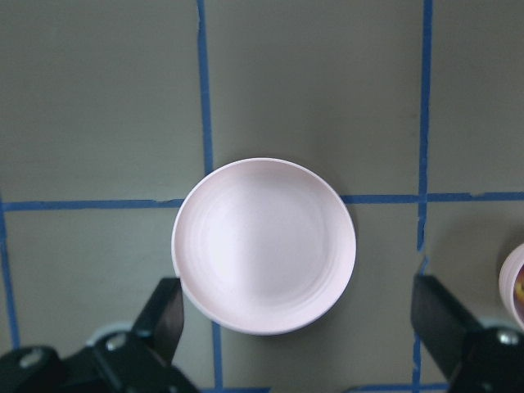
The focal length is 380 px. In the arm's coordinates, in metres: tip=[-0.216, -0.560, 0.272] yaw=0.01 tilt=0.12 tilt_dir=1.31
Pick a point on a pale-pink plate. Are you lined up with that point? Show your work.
Pale-pink plate: at (264, 243)
Going straight down, the gripper lands at: (277, 207)
Gap right in the image ≈ -0.014 m
Gap up in the image ≈ -0.042 m
Image right, in the arm's axes = (cos(yaw), sin(yaw)) = (cos(0.01), sin(0.01)) = (1.000, 0.010)
Image up, in the arm's axes = (-sin(yaw), cos(yaw)) = (-0.010, 1.000)
Move = gap right · image right + gap up · image up = -0.014 · (1.000, 0.010) + (-0.042) · (-0.010, 1.000) = (-0.014, -0.042) m
Target = tip + move = (-0.216, -0.560) + (-0.014, -0.042) = (-0.230, -0.602) m
Distance to move = √((-0.014)² + (-0.042)²) = 0.044 m
Lined up (within 0.02 m)? 0.044 ≥ 0.02, so no
